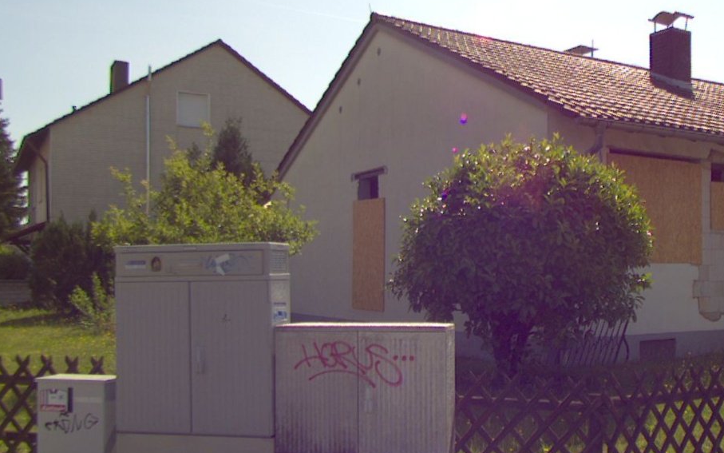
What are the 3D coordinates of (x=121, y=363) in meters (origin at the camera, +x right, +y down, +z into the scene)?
(-1.59, 0.88, 5.37)

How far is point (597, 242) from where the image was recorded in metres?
7.66

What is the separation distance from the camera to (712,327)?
486 inches

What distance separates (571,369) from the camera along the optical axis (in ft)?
31.8

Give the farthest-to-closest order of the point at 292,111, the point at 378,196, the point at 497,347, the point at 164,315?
the point at 292,111 → the point at 378,196 → the point at 497,347 → the point at 164,315

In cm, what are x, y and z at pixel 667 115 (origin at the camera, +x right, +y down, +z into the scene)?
(448, -156, 1137)

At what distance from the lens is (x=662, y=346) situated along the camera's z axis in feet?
38.8

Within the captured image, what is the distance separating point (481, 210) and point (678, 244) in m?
5.61

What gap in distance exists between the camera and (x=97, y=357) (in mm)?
5857

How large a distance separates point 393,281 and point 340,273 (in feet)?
25.3

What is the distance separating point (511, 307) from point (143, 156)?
25.3 m

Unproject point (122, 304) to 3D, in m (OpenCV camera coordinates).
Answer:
(-1.58, 0.51, 5.37)

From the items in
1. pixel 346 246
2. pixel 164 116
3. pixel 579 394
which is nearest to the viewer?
pixel 579 394

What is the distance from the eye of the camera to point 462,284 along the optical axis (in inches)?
308

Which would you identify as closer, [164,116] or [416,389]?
[416,389]

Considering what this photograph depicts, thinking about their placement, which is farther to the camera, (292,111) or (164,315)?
(292,111)

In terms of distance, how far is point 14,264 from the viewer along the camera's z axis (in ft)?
98.2

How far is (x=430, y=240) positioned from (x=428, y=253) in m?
0.21

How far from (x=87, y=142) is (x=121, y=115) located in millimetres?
1586

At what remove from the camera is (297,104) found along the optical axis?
3342cm

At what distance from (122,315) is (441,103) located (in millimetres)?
8827

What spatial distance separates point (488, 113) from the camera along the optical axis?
12122 millimetres

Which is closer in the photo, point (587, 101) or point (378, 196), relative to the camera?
point (587, 101)
